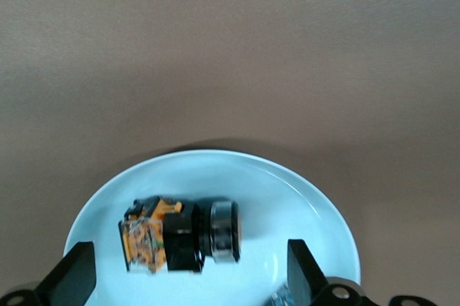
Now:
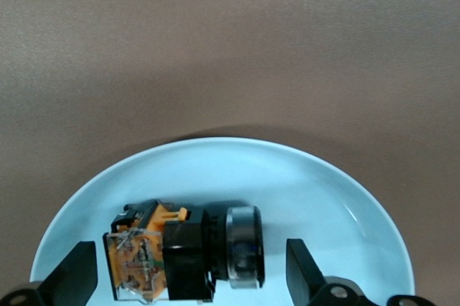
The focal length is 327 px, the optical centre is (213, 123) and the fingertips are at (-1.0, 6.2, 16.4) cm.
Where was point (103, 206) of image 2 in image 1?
[118, 200]
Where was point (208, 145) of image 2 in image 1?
[199, 155]
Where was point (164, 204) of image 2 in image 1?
[164, 199]
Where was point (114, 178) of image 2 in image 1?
[127, 179]
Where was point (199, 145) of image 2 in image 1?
[192, 155]
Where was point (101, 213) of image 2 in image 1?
[116, 205]
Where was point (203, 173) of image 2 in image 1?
[195, 175]
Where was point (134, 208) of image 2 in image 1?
[141, 202]
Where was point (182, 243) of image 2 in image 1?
[177, 229]
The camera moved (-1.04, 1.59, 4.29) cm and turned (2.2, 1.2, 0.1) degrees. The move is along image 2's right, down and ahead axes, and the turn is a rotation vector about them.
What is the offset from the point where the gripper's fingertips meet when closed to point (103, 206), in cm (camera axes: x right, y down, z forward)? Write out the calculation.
In image 1: (118, 200)
Lens distortion: small
Corrected for the turn = (118, 200) rotated by (-2.2, -1.2, -0.1) degrees = (110, 214)
Shift in y = 214 - 206 = 8 px, too small to triangulate
Depth ≈ 15.6 cm
Right of the camera = (x - centre x) × depth / focal length = (103 - 213) × 15.6 / 327 = -5.2 cm
Down from the camera = (y - centre y) × depth / focal length = (206 - 123) × 15.6 / 327 = 4.0 cm
Offset = (right, down, depth) - fingertips = (-5.2, 4.0, 15.6) - (-1.0, 6.2, 16.4) = (-4.2, -2.2, -0.8) cm
Is that point where the fingertips would close? no
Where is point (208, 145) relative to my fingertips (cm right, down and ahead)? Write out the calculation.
In image 1: (199, 155)
Lens distortion: small
Corrected for the turn = (199, 155) rotated by (-2.2, -1.2, -0.1) degrees = (192, 168)
Shift in y = 168 - 145 = 23 px
Pixels from centre = 168 - 123 = 45 px
Depth = (focal length × move down - pixels from centre × move ahead) / shift = (327 × 1.59 - 45 × 4.29) / 23 = (519.93 - 193.05) / 23 = 326.88 / 23 = 14.2 cm
Right of the camera = (x - centre x) × depth / focal length = (208 - 213) × 14.2 / 327 = -0.2 cm
Down from the camera = (y - centre y) × depth / focal length = (145 - 123) × 14.2 / 327 = 1.0 cm
Offset = (right, down, depth) - fingertips = (-0.2, 1.0, 14.2) - (-1.0, 6.2, 16.4) = (0.8, -5.2, -2.2) cm
Is that point where the fingertips would close? no
